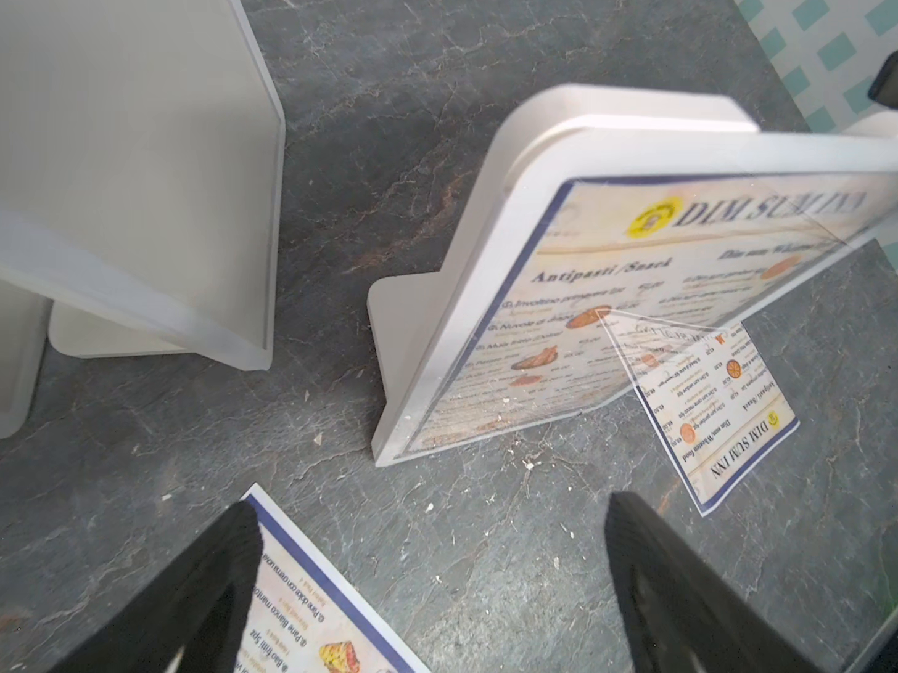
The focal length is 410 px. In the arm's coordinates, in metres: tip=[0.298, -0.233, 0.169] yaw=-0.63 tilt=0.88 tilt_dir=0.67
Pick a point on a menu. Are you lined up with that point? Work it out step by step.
Menu: at (676, 250)
Going straight down, the gripper lands at: (342, 489)
Gap right in the picture ≈ 0.065 m
Gap up in the picture ≈ 0.065 m
Picture right, in the arm's axes = (cos(yaw), sin(yaw)) = (cos(-0.63), sin(-0.63)) = (0.808, -0.589)
Picture up, in the arm's axes = (-sin(yaw), cos(yaw)) = (0.589, 0.808)
Move = gap right × picture right + gap up × picture up = 0.065 × (0.808, -0.589) + 0.065 × (0.589, 0.808) = (0.091, 0.014) m
Goal = tip + move = (0.298, -0.233) + (0.091, 0.014) = (0.389, -0.219) m
Distance to move = √(0.091² + 0.014²) = 0.092 m
Lined up (within 0.02 m)? 0.092 ≥ 0.02, so no
